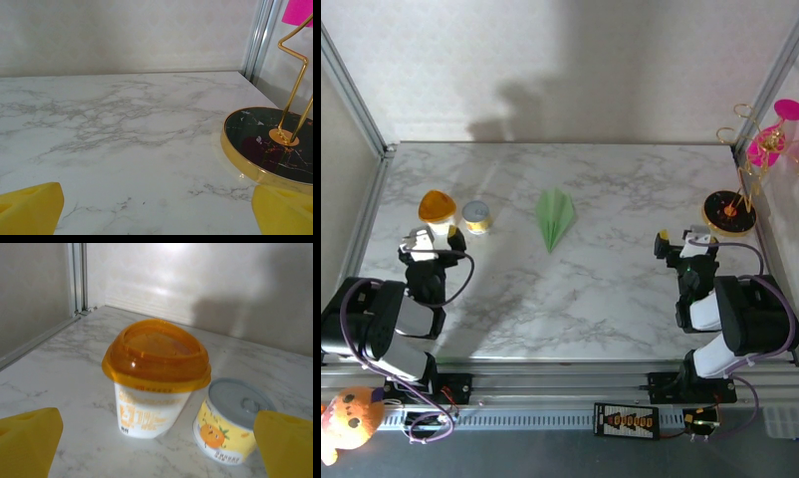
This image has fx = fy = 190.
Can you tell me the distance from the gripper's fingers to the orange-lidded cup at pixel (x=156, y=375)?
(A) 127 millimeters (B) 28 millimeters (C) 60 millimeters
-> (C)
